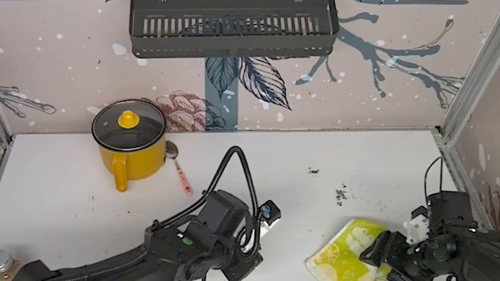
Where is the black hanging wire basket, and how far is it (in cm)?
(230, 25), 106.2 cm
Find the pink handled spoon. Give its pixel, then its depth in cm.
(171, 149), 118.7 cm
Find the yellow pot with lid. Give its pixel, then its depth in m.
(129, 134), 1.104 m
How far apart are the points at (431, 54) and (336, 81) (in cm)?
21.9
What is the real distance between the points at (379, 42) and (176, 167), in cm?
55.9
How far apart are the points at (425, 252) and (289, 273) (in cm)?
29.0
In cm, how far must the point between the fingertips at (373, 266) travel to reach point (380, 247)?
9.4
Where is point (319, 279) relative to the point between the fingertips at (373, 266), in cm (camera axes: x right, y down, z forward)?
-9.1, 3.7, 5.3
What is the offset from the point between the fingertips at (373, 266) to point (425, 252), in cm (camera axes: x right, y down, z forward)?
2.9, -5.3, -14.8
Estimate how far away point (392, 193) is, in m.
1.133
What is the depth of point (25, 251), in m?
1.000
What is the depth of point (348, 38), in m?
1.069
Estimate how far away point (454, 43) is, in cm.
107.5
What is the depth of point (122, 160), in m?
1.033
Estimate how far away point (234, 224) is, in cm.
71.0
